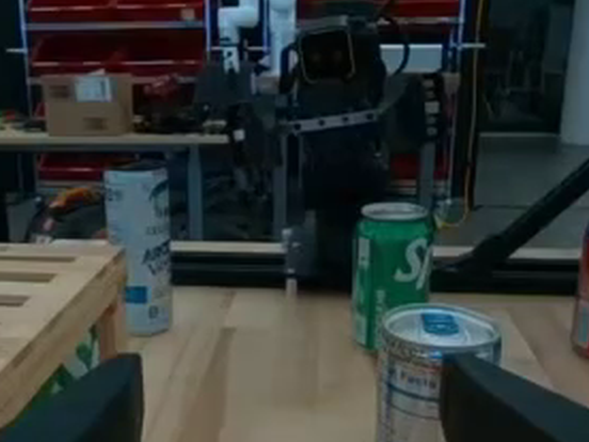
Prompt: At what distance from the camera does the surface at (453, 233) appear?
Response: 3.76 metres

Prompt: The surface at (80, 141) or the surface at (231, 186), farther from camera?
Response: the surface at (231, 186)

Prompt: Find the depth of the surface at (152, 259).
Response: 0.63 metres

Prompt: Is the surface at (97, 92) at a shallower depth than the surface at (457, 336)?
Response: no

